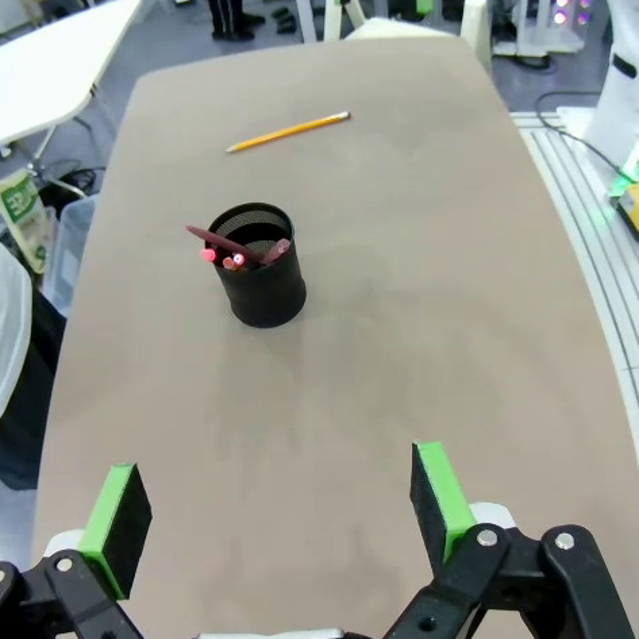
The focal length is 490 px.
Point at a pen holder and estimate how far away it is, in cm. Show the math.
Pixel: (264, 292)
Endpoints: (245, 204), (270, 325)
Apparent span = sqrt((270 - 245)^2 + (325 - 204)^2) = 124 px
True span ≈ 12.4 cm
Depth = focal length * true span / apparent span = 490 * 12.4 / 124 = 49.0 cm
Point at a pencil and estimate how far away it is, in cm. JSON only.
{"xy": [339, 116], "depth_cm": 64.5}
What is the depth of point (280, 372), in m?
0.480
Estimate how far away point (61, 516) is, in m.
0.445
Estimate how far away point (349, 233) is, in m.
0.547
